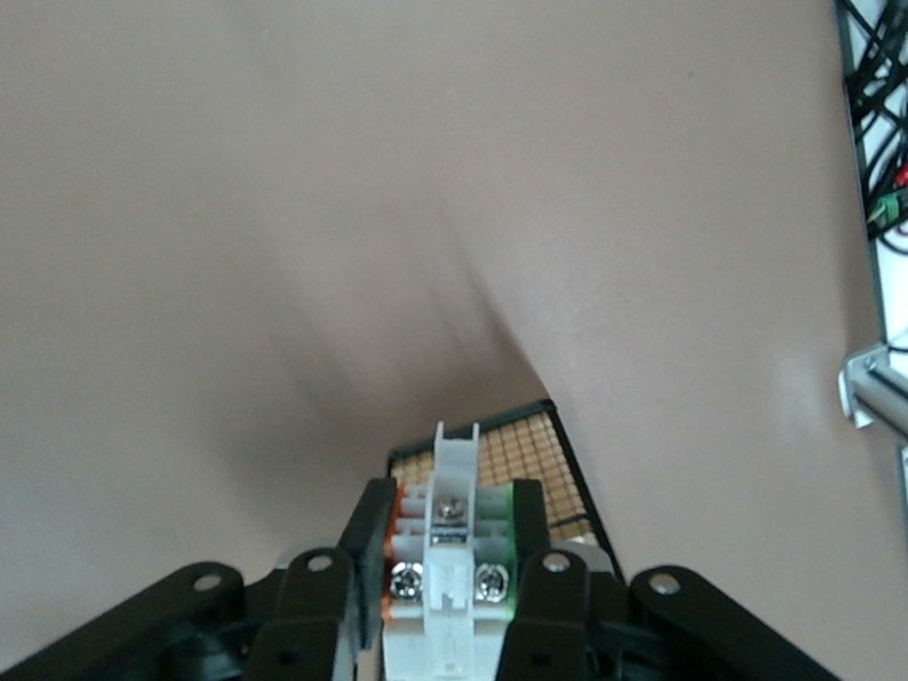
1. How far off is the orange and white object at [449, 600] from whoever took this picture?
5.2 in
